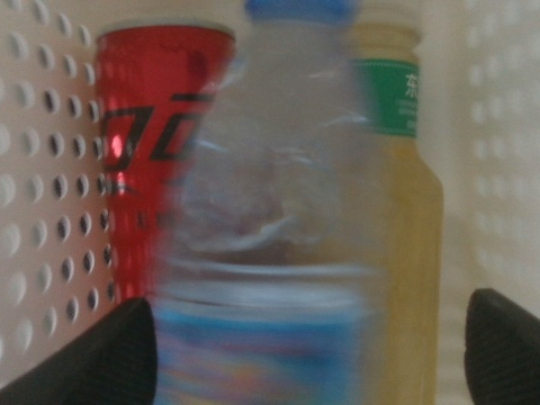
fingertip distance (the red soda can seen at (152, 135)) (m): 0.118
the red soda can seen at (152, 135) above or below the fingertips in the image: above
